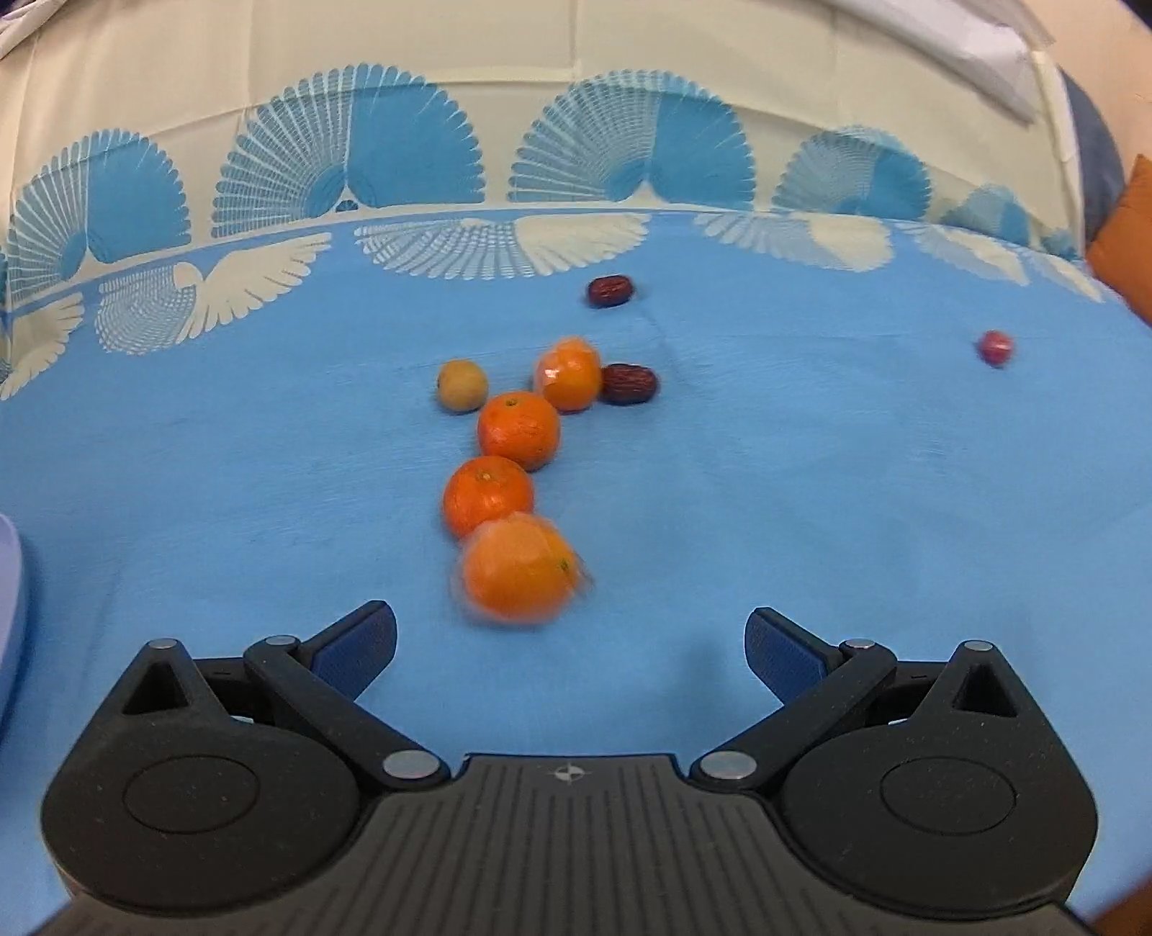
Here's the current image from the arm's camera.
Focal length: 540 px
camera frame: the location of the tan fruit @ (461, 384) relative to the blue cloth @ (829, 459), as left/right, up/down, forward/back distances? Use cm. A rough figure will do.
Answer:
left by 18, up by 4 and forward by 2
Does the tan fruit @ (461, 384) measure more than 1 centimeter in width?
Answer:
Yes.
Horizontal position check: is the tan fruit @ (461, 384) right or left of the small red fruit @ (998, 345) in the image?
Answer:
left
